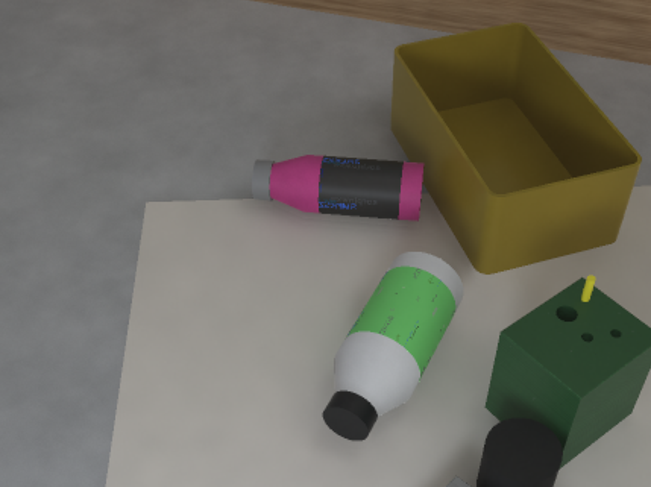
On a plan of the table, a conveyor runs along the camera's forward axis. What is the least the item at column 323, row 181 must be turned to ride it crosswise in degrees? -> 8
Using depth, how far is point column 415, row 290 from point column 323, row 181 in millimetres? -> 137
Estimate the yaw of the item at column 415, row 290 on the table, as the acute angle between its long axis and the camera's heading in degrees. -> 27
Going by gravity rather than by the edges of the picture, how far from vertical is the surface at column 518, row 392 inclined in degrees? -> 0
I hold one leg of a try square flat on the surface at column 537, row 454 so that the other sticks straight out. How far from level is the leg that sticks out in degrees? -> 90
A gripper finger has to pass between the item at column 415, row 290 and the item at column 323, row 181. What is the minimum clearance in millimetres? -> 66
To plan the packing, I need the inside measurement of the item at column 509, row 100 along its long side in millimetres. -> 184
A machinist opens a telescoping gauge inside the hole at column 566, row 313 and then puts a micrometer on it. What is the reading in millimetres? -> 13
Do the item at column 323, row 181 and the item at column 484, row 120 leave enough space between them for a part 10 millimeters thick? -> no
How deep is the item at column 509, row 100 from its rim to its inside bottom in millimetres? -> 70
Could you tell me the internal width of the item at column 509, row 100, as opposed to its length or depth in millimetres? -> 109
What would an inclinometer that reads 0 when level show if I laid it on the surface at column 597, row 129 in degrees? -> 90
